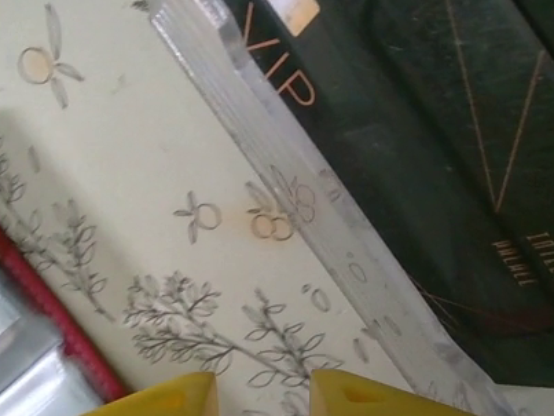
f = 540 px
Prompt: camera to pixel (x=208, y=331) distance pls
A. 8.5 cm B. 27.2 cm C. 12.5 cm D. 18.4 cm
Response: C. 12.5 cm

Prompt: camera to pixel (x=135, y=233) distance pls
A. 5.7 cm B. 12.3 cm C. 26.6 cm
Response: B. 12.3 cm

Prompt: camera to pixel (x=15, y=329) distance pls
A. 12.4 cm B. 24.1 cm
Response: A. 12.4 cm

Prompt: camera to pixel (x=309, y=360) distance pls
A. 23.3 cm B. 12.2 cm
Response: B. 12.2 cm

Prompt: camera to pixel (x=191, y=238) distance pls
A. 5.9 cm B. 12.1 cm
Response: B. 12.1 cm

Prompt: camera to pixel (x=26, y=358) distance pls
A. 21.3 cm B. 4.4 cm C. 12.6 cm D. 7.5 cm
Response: C. 12.6 cm

